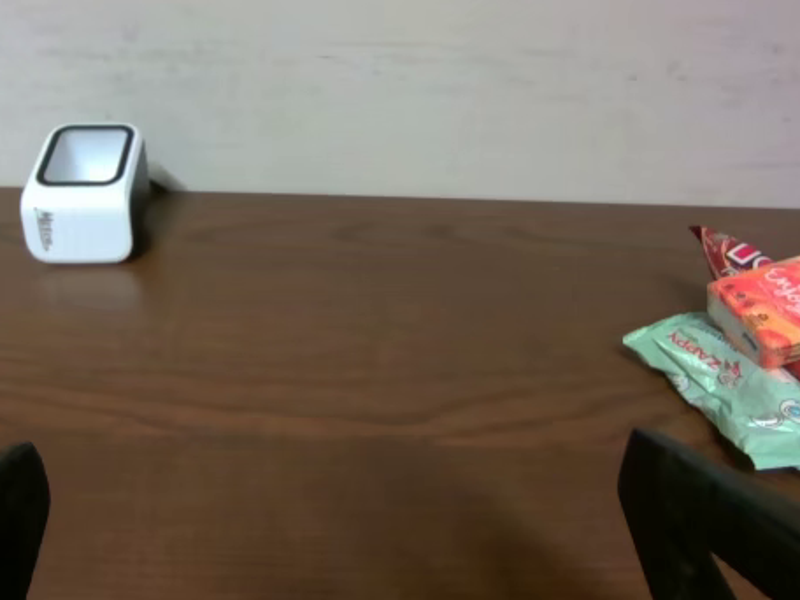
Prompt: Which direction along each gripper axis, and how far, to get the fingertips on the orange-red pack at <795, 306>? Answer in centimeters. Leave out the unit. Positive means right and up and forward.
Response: [26.6, -7.4, 21.5]

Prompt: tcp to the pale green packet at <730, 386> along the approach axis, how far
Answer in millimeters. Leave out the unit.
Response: 201

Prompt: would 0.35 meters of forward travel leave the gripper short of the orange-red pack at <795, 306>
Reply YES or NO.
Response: NO

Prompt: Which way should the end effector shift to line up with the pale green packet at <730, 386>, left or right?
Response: right

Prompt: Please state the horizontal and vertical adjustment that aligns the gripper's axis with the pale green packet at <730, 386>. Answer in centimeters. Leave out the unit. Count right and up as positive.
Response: [23.4, -11.9]

